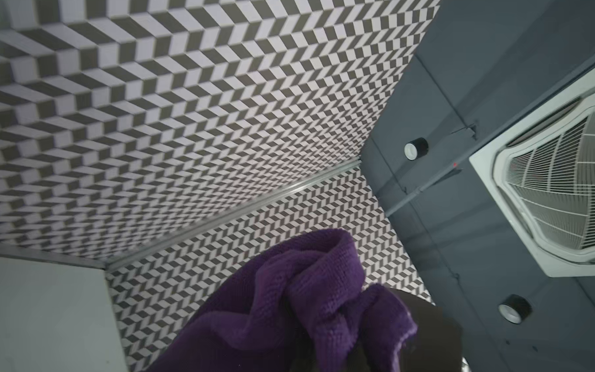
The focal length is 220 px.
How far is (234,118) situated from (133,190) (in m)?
0.273

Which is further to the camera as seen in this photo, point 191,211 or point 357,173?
point 357,173

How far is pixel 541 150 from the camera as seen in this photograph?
97.0 centimetres

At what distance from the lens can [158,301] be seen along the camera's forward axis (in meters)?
0.724

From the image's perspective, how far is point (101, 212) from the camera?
50.1 cm

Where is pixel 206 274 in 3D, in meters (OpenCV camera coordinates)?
(-0.311, 0.288, 0.762)

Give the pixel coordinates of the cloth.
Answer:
(304,299)

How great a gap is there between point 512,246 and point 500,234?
0.097 m

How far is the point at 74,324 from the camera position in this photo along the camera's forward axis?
55.0 cm

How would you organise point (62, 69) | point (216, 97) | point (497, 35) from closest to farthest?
1. point (62, 69)
2. point (216, 97)
3. point (497, 35)

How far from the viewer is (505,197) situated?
3.851 ft

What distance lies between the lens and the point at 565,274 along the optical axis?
102.8cm

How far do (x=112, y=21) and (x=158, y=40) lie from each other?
0.143 feet

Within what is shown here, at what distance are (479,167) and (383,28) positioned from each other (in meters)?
1.203

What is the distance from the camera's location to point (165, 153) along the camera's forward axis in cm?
44.6

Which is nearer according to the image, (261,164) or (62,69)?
(62,69)

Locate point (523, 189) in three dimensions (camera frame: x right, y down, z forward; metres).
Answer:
(1.139, 0.014, 1.073)

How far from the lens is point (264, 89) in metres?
0.421
